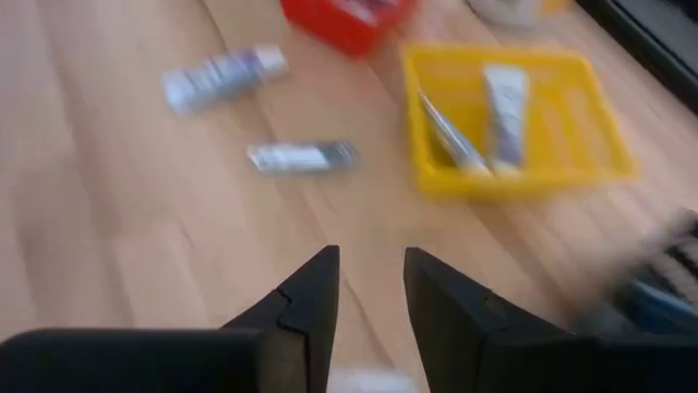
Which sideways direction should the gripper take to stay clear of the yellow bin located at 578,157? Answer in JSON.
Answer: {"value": "left"}
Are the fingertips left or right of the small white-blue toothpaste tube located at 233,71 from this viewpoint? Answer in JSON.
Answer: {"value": "right"}
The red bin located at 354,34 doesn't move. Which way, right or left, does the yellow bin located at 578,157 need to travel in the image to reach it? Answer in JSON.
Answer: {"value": "left"}
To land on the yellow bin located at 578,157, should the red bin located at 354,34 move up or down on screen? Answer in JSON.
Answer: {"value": "down"}
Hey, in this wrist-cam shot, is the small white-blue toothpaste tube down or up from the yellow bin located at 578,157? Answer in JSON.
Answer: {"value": "up"}
